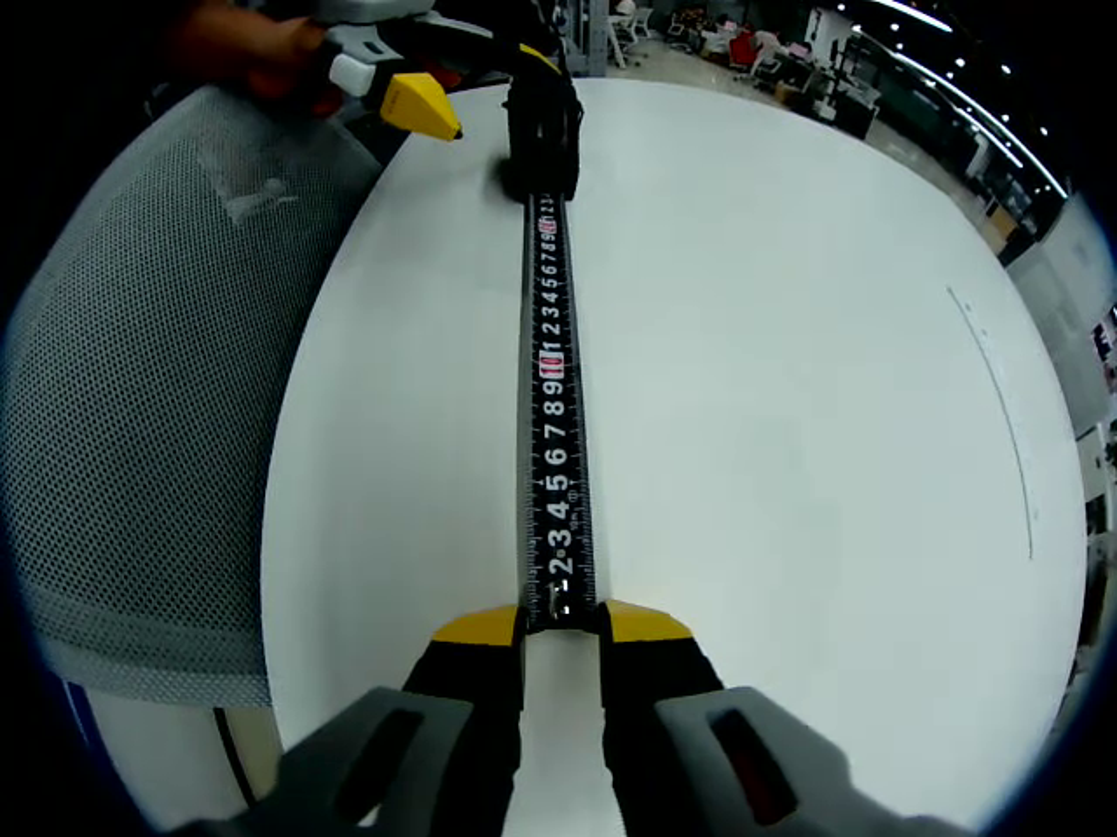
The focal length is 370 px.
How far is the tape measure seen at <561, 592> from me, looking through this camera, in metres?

0.115 metres.

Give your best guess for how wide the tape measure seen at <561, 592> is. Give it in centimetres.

2.3 centimetres.

